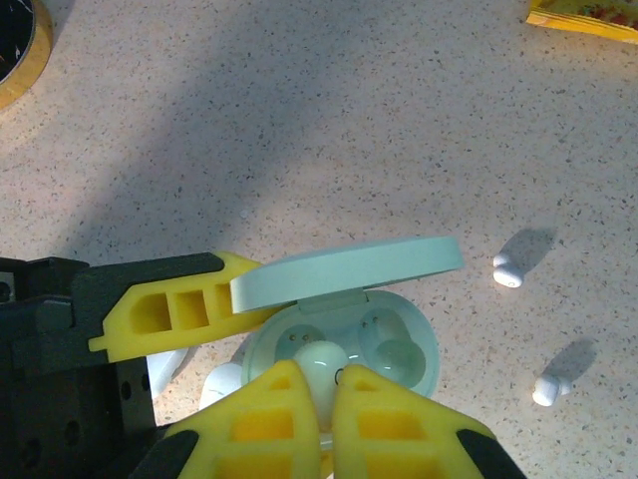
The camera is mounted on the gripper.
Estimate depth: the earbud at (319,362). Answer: 8.8cm
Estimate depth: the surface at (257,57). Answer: 36.1cm
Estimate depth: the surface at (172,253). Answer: 33.2cm
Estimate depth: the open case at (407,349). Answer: 11.5cm
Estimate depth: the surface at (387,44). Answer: 34.9cm
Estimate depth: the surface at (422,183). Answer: 32.0cm
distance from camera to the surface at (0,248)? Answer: 35.2cm
